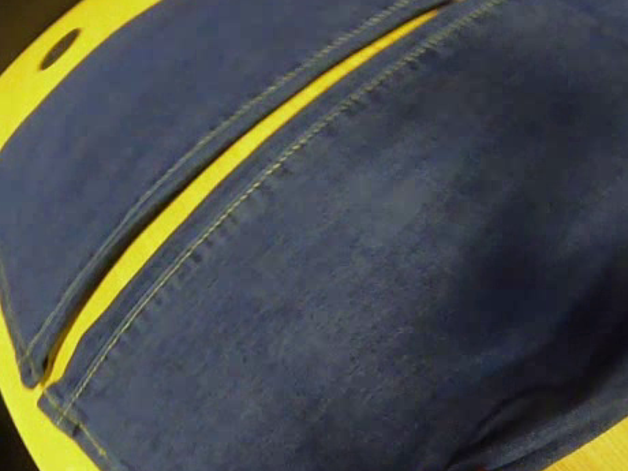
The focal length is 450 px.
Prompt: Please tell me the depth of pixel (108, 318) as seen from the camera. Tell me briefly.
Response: Approximately 7.8 in.

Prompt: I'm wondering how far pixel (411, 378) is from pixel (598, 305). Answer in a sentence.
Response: The distance is about 2.9 in.

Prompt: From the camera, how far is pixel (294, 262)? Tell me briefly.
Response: Roughly 6.6 in.

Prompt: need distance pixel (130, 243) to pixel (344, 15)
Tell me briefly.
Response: Roughly 6.4 in.

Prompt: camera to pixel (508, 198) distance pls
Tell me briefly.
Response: Roughly 5.7 in from the viewpoint.

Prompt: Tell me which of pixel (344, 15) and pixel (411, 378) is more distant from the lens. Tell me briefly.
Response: Looks like pixel (344, 15).

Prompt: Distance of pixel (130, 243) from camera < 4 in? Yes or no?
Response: No.

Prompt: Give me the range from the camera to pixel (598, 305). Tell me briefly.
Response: Roughly 4.9 in.

